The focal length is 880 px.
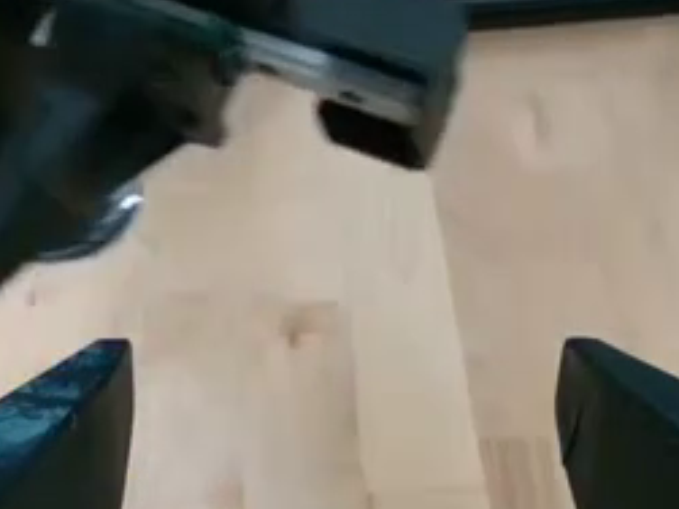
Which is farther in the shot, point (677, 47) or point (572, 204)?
point (677, 47)

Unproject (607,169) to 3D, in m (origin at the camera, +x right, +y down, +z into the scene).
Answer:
(0.134, -0.043, 0.457)

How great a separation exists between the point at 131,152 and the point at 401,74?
0.071 meters

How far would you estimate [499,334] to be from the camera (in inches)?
15.35

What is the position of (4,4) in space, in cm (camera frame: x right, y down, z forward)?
(-7.7, -5.7, 19.3)

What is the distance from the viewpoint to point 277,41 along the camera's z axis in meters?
0.186

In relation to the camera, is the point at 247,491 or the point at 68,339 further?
the point at 68,339

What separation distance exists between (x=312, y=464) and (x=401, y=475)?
0.115 feet

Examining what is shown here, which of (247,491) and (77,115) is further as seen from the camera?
(247,491)

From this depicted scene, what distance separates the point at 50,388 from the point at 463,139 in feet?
1.345

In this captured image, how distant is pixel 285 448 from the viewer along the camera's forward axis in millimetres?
355

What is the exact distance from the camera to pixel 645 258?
1.365 ft

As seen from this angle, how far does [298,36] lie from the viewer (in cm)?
17.8

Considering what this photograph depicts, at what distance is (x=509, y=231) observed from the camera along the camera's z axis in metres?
0.431

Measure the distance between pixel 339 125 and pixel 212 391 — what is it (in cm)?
18.7

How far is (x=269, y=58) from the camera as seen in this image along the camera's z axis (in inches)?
7.48

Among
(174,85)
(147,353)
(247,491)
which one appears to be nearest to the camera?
(174,85)

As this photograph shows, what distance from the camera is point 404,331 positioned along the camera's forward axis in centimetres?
39.3

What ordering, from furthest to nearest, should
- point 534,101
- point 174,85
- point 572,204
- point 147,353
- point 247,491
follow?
point 534,101 > point 572,204 > point 147,353 > point 247,491 > point 174,85

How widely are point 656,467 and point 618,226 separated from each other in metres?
0.359

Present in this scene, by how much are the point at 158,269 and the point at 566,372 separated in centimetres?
33.6

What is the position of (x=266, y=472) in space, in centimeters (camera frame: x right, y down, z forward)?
(-3.0, 8.6, 34.8)

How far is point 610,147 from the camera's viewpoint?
46.8 cm
